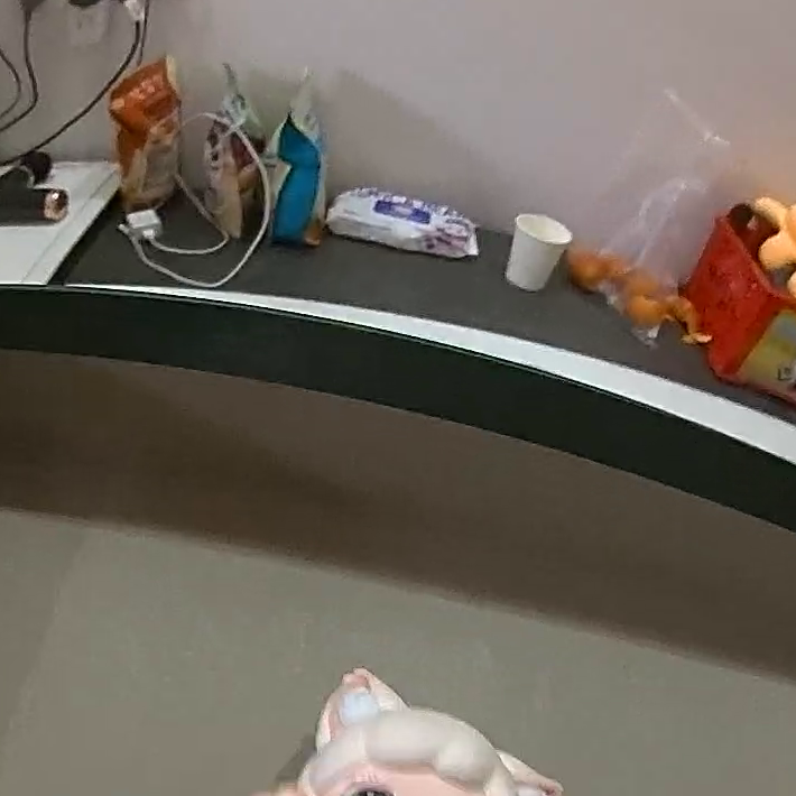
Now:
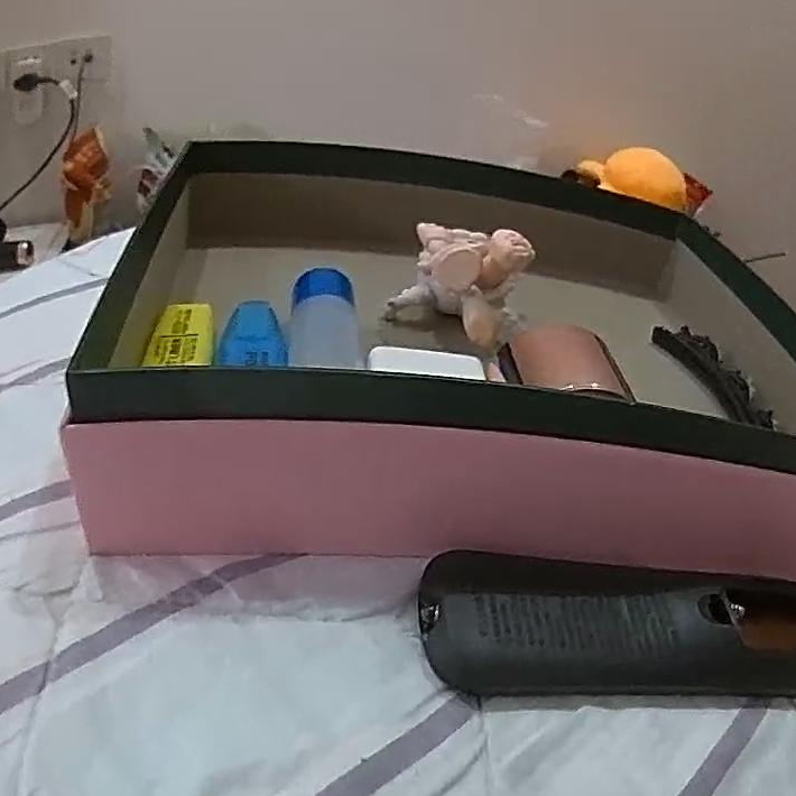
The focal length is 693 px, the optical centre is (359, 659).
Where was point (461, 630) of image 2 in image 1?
out of view
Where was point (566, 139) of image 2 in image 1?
[750, 165]
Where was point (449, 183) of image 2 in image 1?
[477, 421]
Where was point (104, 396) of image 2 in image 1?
out of view
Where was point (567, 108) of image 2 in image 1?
[756, 129]
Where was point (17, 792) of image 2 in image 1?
out of view
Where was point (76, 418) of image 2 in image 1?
out of view
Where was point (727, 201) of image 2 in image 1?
out of view
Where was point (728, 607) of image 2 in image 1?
out of view
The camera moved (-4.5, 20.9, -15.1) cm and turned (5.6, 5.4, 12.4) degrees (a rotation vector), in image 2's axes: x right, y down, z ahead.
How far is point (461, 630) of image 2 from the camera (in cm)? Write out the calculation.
In image 1: out of view, so can't triangulate
Estimated depth ≈ 17.4 cm
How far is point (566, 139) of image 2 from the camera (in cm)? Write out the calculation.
In image 1: (750, 165)
Lens distortion: too large to triangulate
Estimated depth ≈ 92.7 cm
